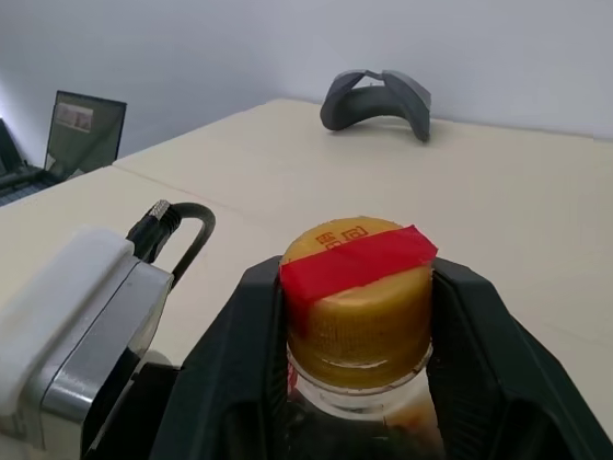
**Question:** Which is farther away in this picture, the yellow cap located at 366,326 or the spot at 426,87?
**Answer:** the spot at 426,87

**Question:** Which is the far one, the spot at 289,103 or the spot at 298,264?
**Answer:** the spot at 289,103

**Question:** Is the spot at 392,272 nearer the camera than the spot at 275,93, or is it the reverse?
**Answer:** the spot at 392,272

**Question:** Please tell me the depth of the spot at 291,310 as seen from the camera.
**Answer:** 81 mm

